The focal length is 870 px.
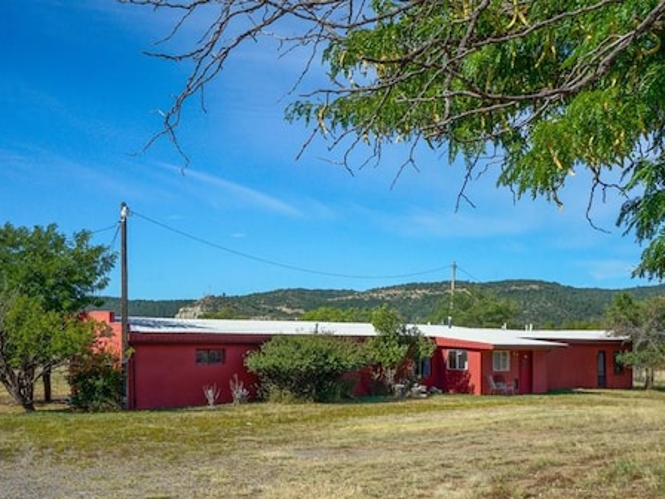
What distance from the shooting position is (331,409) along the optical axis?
2786 cm

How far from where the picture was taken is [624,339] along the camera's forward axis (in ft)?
133

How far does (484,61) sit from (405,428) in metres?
15.5

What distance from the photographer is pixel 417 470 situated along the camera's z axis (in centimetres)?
1316

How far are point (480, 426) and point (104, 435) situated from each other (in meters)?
8.93

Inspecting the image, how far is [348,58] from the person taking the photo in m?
6.36

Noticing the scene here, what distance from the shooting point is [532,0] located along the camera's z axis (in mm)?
5574

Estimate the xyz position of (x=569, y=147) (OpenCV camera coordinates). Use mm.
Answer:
(1520, -652, 5539)

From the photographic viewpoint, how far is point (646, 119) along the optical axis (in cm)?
589

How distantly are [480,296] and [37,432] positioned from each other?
205 ft

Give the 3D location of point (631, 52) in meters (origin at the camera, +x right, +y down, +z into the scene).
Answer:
(2.02, -1.33, 5.82)

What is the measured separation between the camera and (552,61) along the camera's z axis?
6.84 m

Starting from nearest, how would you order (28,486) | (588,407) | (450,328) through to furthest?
(28,486)
(588,407)
(450,328)

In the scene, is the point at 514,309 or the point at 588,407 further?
the point at 514,309

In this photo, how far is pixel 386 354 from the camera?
34.0 m

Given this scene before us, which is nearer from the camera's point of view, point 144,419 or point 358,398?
point 144,419

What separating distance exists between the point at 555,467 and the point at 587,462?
2.56 ft

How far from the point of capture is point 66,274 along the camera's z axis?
2966cm

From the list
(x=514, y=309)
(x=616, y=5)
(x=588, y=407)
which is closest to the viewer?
(x=616, y=5)

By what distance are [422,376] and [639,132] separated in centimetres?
3150

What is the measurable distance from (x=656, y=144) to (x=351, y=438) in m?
12.8

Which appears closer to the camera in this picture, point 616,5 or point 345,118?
point 616,5

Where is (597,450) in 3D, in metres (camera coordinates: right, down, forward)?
(4.68, 3.55, 15.23)
